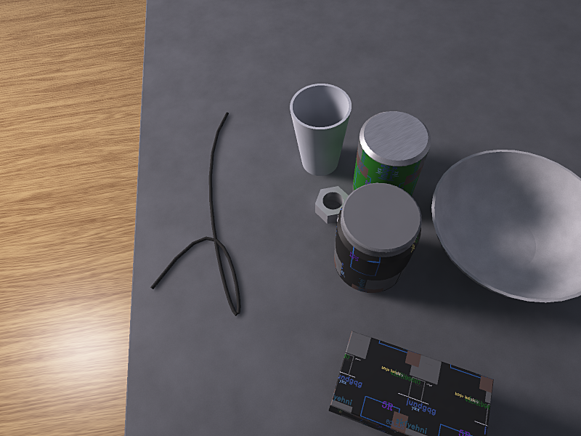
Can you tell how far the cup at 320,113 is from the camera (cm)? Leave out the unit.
51.2
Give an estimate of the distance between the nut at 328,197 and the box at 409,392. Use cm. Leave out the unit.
24.6
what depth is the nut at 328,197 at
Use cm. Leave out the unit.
51.3
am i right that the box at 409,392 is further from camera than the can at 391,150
no
